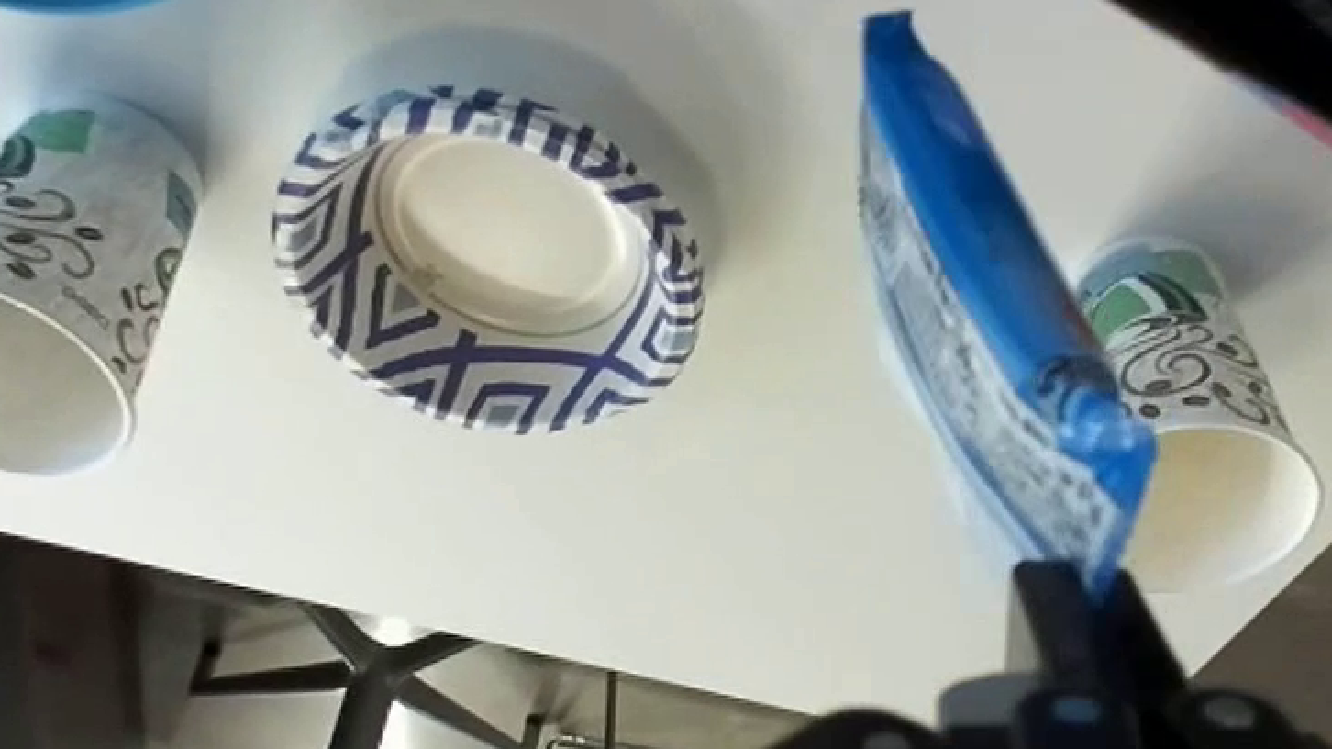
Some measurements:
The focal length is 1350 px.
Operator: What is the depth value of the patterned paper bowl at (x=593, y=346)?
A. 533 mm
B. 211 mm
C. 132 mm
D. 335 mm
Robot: A
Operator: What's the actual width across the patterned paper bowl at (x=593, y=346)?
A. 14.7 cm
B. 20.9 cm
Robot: A
